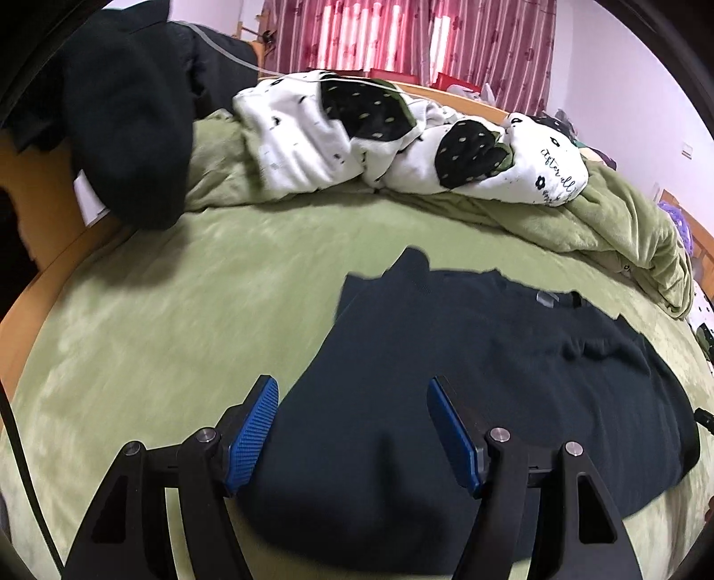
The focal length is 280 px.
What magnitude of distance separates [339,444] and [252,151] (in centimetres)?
41.6

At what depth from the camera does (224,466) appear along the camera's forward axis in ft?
0.188

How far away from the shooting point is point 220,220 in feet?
1.281

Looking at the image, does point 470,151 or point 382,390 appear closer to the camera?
point 382,390

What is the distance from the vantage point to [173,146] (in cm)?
19.5

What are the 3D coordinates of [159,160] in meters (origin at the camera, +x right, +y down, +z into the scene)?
(-0.178, -0.123, 0.182)

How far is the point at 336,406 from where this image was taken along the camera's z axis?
170 millimetres

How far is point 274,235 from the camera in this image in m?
0.371

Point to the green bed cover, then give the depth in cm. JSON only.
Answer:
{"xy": [177, 312], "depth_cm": 24.1}

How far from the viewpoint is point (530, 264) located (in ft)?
1.342

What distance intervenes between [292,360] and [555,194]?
0.530m

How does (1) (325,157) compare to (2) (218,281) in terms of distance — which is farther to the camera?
(1) (325,157)

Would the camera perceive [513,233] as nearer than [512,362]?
No

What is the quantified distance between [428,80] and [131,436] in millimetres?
2247

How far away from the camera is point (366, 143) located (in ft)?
1.241

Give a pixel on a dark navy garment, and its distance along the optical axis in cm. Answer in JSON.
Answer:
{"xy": [490, 379], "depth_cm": 20.2}

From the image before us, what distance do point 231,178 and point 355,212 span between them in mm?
223

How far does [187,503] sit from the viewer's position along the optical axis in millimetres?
40

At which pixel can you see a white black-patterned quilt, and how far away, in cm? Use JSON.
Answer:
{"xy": [401, 138], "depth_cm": 40.4}

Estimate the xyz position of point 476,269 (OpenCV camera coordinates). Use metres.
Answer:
(0.169, -0.031, 0.364)
